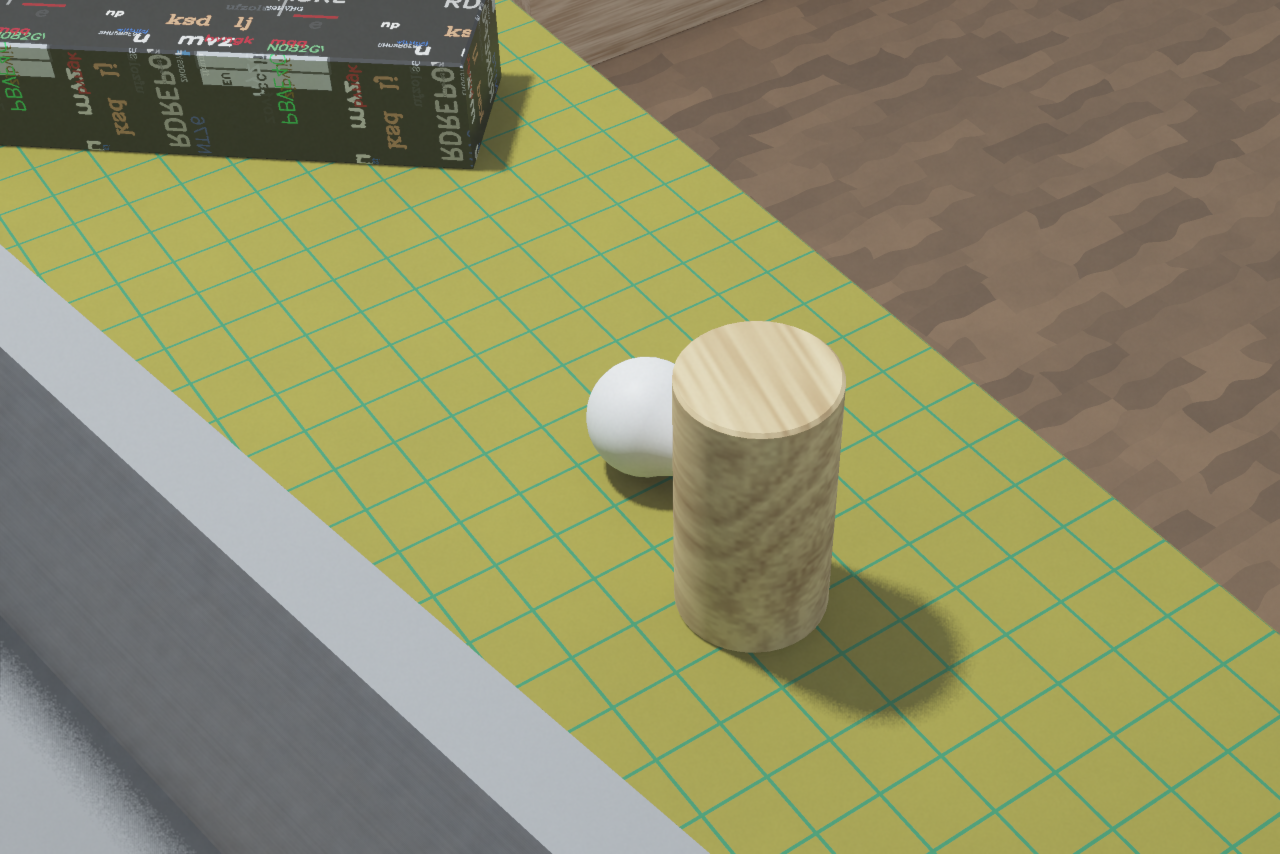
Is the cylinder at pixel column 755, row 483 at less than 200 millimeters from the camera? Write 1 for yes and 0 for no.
0

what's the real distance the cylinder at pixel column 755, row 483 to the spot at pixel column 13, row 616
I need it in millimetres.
About 161 millimeters.

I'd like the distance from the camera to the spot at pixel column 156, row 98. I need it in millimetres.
About 498 millimeters.

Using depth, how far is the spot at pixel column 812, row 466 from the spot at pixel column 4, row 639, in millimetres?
About 178 millimeters.

